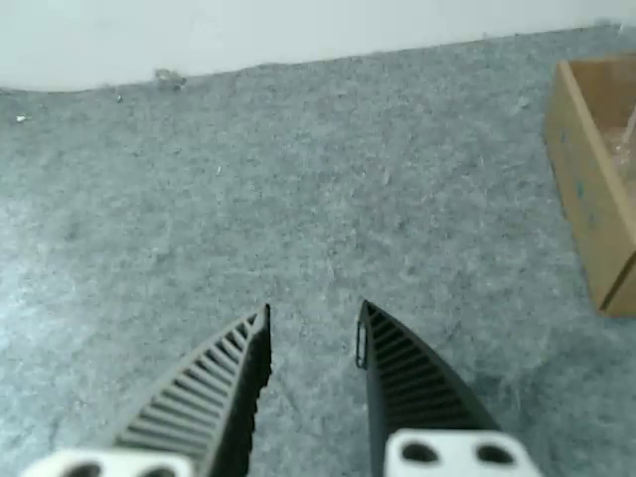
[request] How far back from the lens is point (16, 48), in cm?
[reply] 45.6 centimeters.
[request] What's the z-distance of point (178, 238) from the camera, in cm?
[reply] 27.0 centimeters.
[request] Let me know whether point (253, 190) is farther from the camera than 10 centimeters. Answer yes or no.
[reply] Yes.
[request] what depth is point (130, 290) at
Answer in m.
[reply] 0.251 meters.
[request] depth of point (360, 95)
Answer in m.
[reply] 0.335 meters.
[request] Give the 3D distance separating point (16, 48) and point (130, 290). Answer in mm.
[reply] 366 millimeters.
